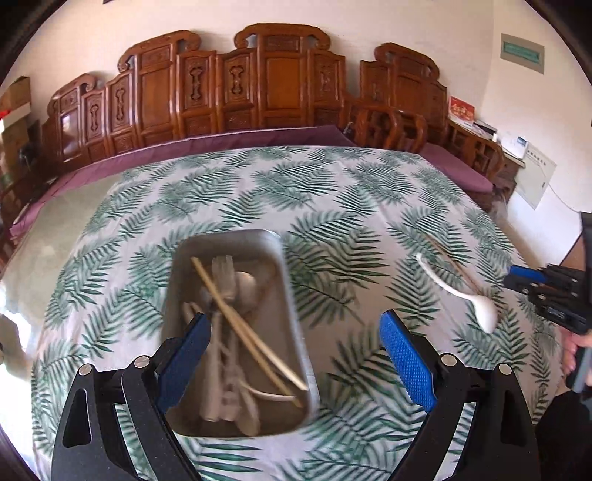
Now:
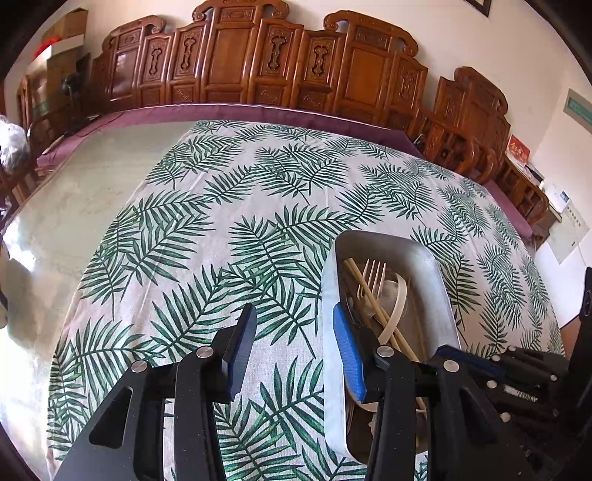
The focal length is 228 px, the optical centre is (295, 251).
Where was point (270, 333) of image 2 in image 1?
[147, 331]
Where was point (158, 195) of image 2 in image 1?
[89, 244]
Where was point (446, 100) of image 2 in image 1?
[371, 82]
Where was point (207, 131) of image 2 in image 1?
[129, 180]
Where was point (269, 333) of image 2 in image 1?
[146, 331]
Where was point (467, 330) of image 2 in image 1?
[363, 307]
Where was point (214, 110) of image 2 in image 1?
[150, 153]
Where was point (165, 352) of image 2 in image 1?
[88, 353]
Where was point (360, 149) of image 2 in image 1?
[260, 156]
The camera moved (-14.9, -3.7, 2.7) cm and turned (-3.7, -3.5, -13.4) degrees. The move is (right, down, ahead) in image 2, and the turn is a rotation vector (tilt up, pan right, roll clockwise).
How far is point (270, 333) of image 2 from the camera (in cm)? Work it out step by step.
In image 1: (147, 331)
Lens distortion: too large to triangulate
Estimated depth: about 19.7 cm
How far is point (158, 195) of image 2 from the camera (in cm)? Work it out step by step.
In image 1: (89, 244)
Lens distortion: too large to triangulate
Estimated depth: about 28.7 cm
